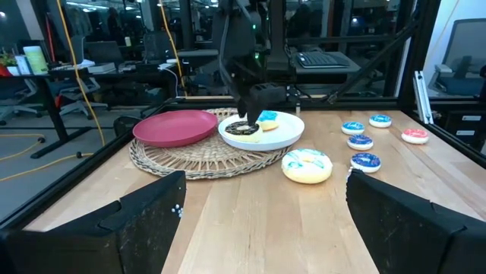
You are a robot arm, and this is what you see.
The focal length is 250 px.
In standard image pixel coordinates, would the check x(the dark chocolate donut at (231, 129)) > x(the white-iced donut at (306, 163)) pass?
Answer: no
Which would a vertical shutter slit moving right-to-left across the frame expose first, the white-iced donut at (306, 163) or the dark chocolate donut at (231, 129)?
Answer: the white-iced donut
